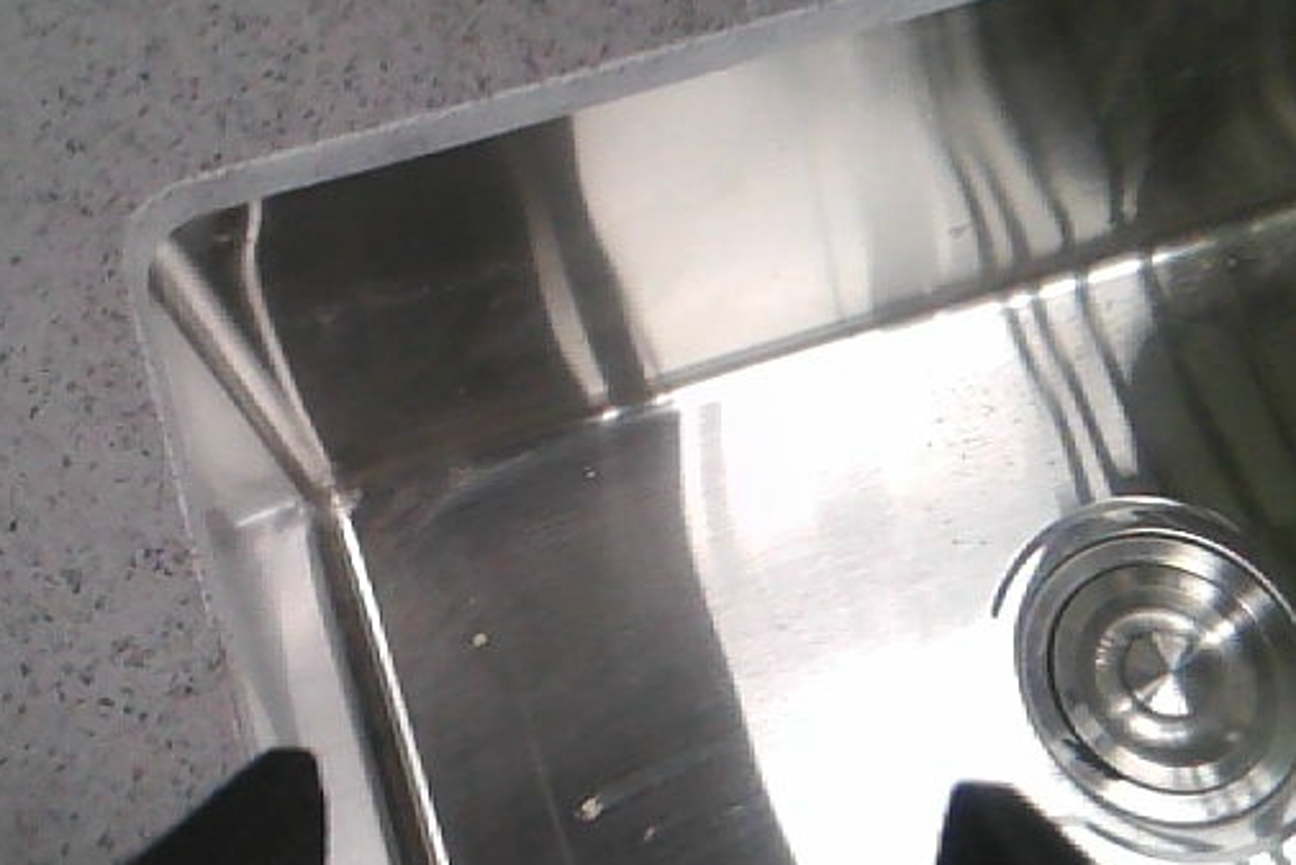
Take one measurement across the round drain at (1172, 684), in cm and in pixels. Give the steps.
Physical size ≈ 13.1 cm
Endpoints: (1085, 510), (1255, 850)
Apparent size = √((1255 - 1085)² + (850 - 510)²) = 380 px
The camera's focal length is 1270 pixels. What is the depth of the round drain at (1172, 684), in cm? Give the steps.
Distance = focal length × physical size / apparent size = 1270 × 13.1 / 380 = 43.8 cm
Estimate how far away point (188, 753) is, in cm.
24.9
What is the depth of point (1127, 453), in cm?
48.2
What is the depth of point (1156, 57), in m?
0.371
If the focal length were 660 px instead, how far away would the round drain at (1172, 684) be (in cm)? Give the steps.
Distance = focal length × physical size / apparent size = 660 × 13.1 / 380 = 22.8 cm
